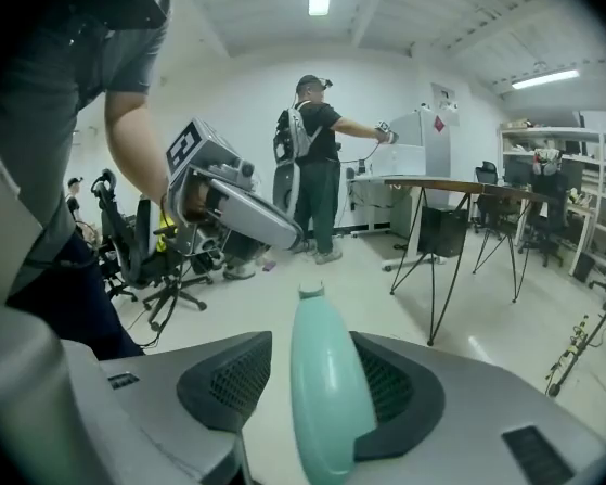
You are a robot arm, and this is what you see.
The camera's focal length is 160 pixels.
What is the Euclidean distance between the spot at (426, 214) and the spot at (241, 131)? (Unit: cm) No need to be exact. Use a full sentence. In the real scene, the spot at (426, 214) and the spot at (241, 131) are separated by 354 centimeters, point to point.
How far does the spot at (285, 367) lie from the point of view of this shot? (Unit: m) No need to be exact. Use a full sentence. Measured from the camera, the spot at (285, 367) is 1.03 meters away.
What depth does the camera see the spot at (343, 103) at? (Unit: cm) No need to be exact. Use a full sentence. The distance between the lens and the spot at (343, 103) is 255 centimeters.
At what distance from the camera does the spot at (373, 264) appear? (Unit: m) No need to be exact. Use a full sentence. The spot at (373, 264) has a depth from the camera of 2.22 meters.
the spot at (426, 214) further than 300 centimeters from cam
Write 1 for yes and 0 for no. 0
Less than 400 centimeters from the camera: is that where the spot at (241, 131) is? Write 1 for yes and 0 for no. 1
